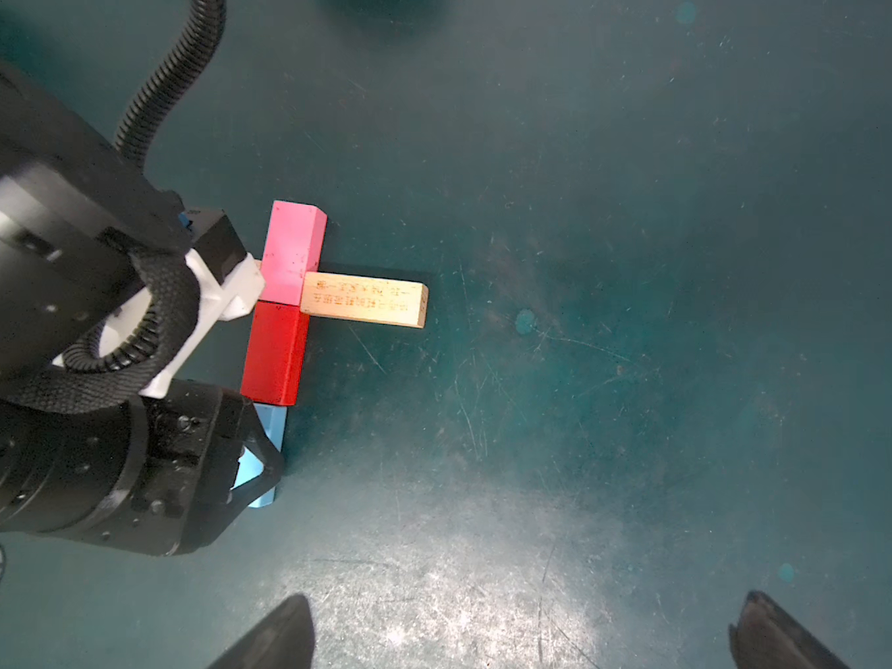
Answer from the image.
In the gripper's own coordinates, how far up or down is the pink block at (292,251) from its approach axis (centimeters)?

up: 2.7 cm

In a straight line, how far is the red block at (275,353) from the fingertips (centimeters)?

24.8 cm

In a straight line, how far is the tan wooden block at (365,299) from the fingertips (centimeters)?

22.6 cm

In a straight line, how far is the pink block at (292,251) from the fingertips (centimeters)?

26.6 cm

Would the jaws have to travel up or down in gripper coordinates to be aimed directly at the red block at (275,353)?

down

